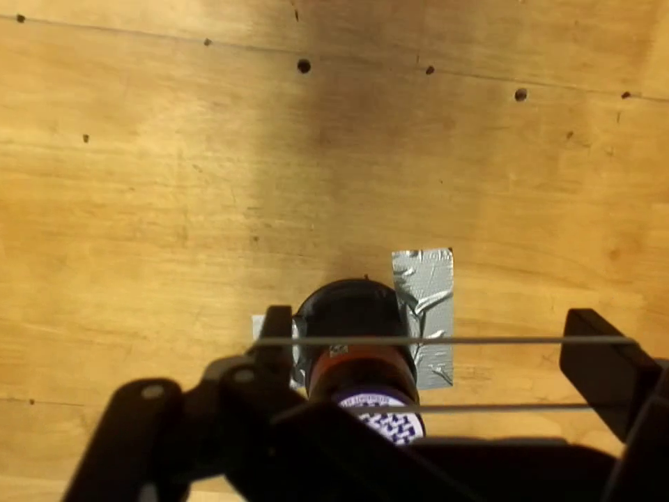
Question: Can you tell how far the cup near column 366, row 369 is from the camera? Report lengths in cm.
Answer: 30.2

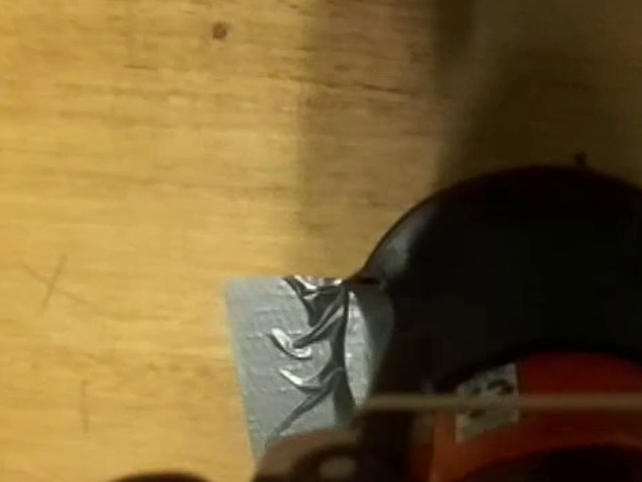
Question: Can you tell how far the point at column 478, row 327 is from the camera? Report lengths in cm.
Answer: 20.4

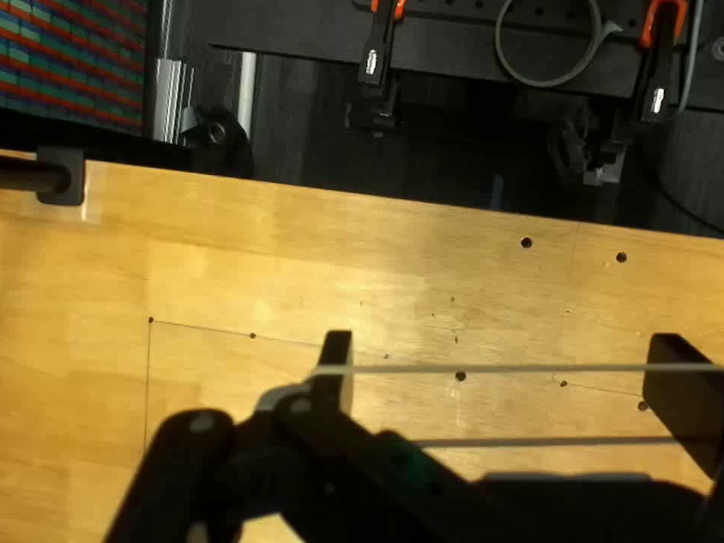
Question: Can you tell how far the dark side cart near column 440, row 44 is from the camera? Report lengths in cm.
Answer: 47.3

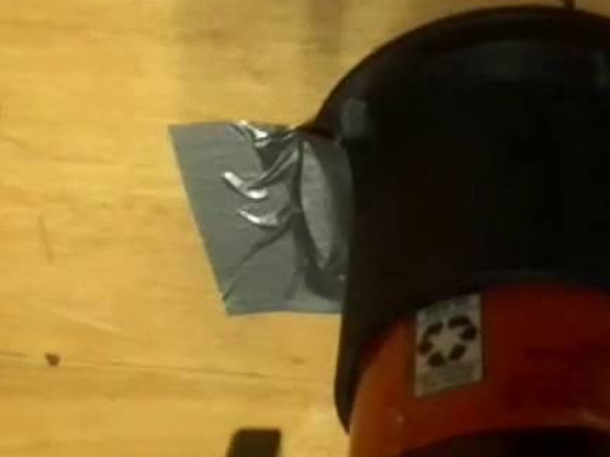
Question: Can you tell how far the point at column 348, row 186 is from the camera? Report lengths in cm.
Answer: 25.6

